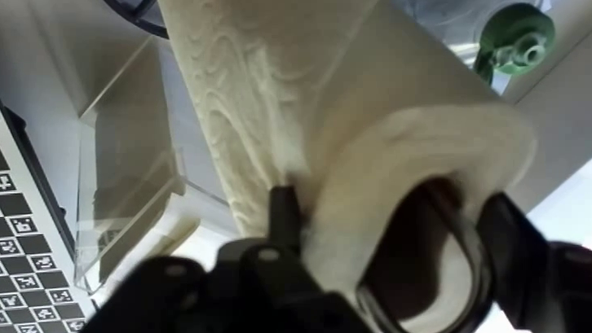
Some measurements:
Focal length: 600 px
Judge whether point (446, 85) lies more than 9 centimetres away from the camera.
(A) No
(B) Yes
(B)
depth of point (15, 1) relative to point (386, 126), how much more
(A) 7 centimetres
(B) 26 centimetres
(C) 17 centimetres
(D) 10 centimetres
(B)
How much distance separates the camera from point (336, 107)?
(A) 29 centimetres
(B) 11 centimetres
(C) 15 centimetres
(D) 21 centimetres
(C)
